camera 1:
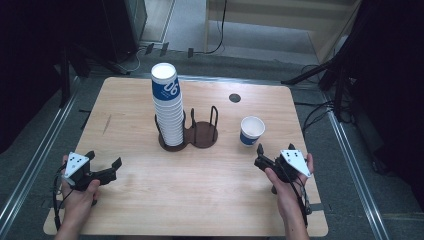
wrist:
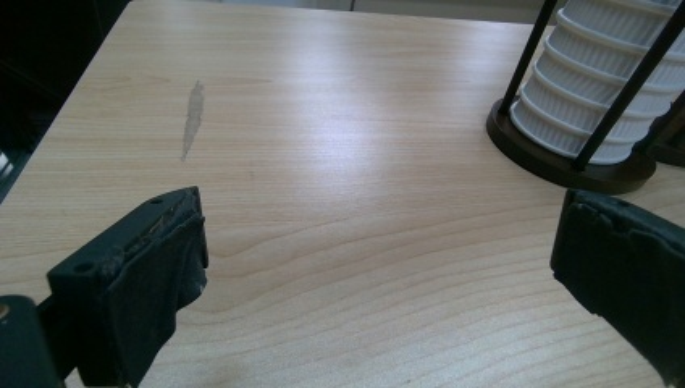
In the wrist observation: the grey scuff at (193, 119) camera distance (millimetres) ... 214
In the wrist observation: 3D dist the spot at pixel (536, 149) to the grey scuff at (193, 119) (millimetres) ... 213
